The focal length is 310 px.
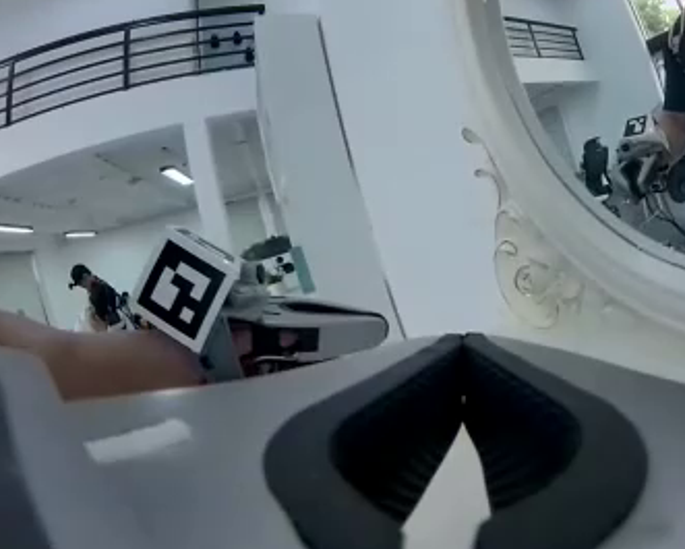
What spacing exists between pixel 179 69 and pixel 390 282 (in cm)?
335.5

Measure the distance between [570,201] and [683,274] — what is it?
0.144 meters

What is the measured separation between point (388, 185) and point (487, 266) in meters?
0.438

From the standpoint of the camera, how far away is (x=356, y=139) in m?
0.994

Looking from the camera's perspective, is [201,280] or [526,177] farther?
[526,177]

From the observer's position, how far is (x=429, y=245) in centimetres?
70.4

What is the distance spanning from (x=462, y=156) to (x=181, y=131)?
3462 mm

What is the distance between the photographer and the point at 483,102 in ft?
1.041

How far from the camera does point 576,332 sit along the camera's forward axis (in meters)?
0.330

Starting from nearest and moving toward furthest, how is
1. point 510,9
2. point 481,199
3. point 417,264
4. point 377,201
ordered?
point 510,9, point 481,199, point 417,264, point 377,201

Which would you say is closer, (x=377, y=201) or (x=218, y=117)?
(x=377, y=201)

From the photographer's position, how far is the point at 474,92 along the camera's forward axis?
323mm

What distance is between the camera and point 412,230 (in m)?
0.778

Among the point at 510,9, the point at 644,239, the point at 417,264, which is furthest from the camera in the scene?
the point at 417,264

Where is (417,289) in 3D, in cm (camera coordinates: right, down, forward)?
(20.9, 4.6, 90.6)

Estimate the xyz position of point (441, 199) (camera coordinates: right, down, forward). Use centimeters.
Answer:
(18.4, -13.8, 56.5)

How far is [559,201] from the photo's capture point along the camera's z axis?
27.8 centimetres

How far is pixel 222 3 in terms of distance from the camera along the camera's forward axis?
3112 mm

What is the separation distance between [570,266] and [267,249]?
7.568ft

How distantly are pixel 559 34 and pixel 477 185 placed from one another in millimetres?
247

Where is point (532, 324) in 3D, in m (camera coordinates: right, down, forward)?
(0.261, 0.086, 0.402)

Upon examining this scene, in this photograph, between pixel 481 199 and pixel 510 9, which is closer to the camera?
pixel 510 9

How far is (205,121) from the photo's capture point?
2.941m
